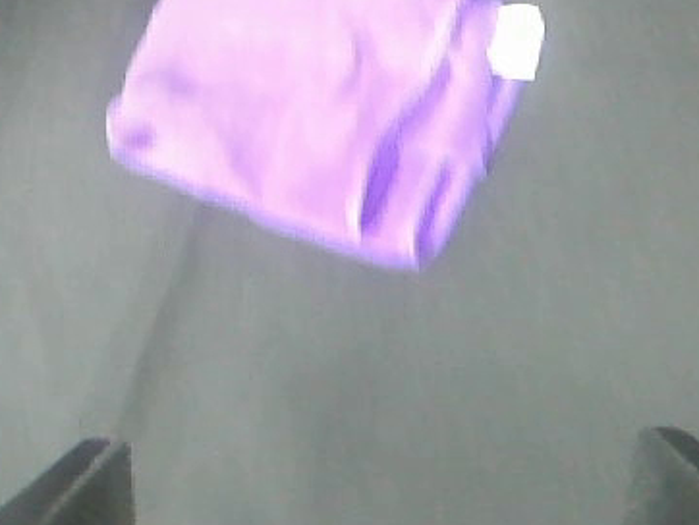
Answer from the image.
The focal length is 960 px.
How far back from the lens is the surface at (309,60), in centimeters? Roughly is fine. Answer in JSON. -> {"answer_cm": 44}
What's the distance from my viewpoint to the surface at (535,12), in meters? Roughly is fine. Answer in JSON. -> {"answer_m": 0.43}
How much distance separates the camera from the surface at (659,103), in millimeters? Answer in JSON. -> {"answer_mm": 413}
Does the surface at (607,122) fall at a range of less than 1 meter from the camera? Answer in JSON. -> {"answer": true}
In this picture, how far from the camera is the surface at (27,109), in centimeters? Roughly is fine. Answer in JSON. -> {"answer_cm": 49}
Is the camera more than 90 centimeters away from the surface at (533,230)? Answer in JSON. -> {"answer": false}
